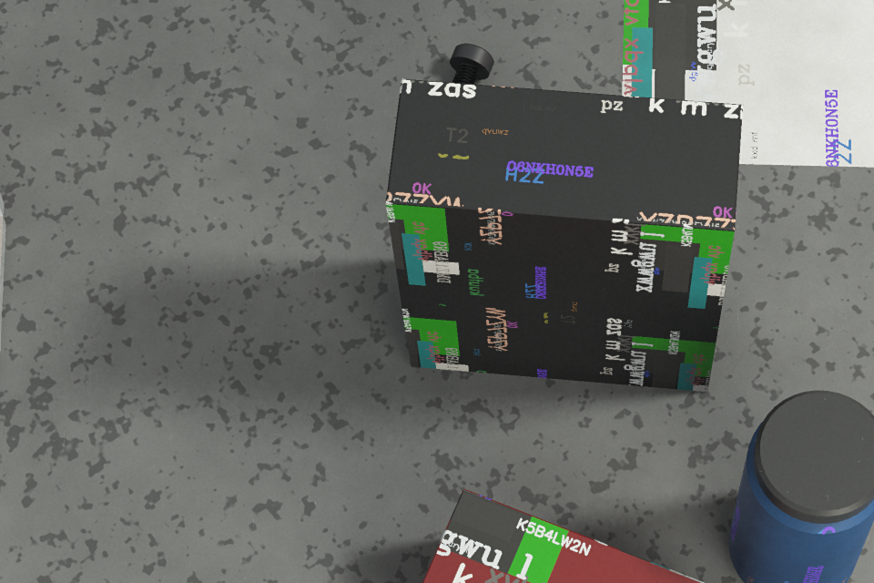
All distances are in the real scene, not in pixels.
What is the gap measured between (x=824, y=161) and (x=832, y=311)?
3.40 inches

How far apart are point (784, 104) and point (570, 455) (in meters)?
0.231

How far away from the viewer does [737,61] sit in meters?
1.311

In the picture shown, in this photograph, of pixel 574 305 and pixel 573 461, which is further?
pixel 573 461

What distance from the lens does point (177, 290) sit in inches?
50.15

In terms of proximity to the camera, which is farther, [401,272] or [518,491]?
[518,491]

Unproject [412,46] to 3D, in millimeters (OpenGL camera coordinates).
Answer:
(-13, 134, -1324)

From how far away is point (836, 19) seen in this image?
131.8 centimetres

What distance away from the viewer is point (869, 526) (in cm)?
110.6

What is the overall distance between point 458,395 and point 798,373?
176 millimetres

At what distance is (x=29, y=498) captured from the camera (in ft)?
4.044

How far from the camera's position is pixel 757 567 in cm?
115.3

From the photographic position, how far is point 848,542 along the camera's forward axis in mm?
1099

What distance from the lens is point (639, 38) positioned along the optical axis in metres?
1.319

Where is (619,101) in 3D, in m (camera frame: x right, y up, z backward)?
(0.082, 0.085, -1.077)

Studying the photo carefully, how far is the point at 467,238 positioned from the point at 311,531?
0.686ft

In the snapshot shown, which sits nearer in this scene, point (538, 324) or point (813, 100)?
point (538, 324)
